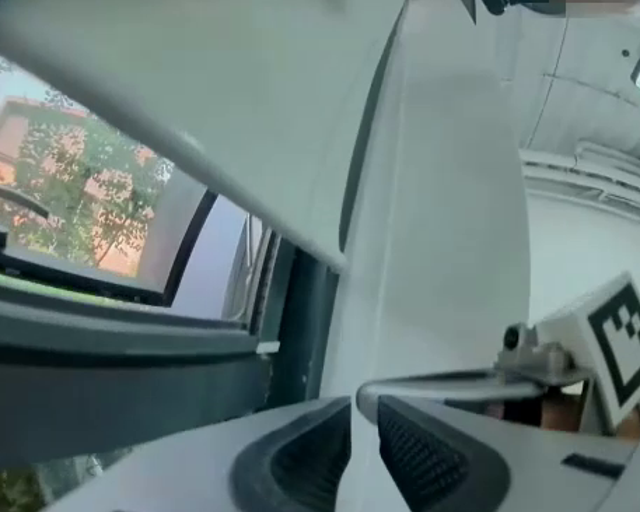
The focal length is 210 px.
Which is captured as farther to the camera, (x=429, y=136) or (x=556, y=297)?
(x=556, y=297)

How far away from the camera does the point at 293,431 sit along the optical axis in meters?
0.06

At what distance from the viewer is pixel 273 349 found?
0.22 metres

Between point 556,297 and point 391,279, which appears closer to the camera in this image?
point 391,279

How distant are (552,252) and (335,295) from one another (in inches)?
83.67

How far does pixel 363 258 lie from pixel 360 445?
0.24m

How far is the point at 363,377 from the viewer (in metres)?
0.22

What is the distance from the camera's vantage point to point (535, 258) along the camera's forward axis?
1.22m

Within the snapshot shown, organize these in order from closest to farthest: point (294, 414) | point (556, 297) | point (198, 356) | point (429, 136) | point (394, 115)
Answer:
point (294, 414), point (198, 356), point (429, 136), point (394, 115), point (556, 297)

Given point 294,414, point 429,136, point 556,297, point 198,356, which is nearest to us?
point 294,414

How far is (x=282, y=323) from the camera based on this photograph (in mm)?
252

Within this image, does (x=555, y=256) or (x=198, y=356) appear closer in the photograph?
(x=198, y=356)

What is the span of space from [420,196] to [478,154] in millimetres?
110

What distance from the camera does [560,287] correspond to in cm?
103.4

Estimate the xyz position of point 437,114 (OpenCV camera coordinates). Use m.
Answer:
(0.181, -0.248, 0.294)

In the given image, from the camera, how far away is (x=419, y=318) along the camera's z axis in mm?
209

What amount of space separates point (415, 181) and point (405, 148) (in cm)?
6.7

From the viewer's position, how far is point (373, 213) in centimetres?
28.5

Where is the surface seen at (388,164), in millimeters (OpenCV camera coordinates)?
(98, -142, 302)

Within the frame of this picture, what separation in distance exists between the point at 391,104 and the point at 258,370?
47.8 cm

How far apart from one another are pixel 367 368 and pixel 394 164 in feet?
0.94

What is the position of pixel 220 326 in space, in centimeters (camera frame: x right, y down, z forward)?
(-9.5, 6.3, 18.8)

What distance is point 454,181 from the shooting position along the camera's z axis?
242 mm
